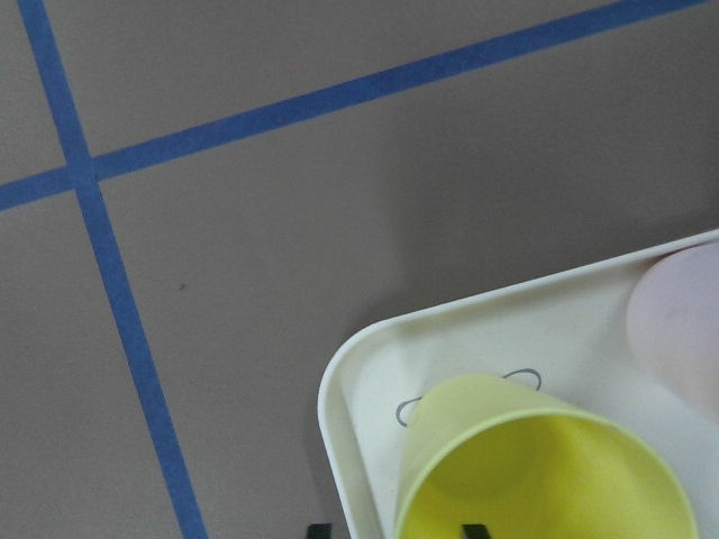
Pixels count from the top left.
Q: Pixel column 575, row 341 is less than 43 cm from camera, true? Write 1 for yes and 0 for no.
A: 1
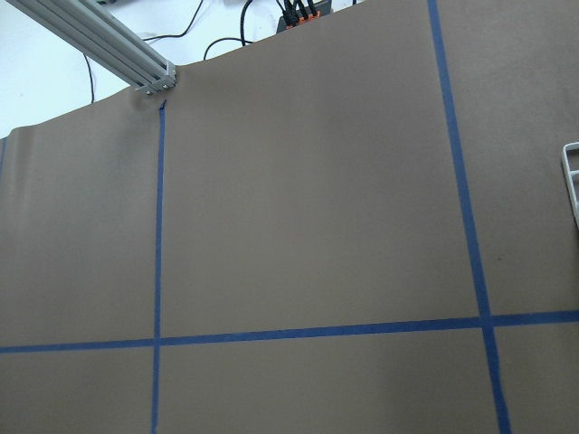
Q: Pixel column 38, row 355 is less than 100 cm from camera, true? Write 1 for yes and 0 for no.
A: 1
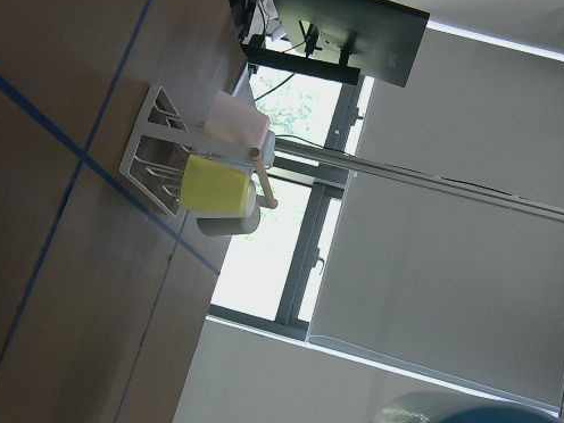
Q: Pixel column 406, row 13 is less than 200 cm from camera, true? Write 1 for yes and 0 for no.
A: 1
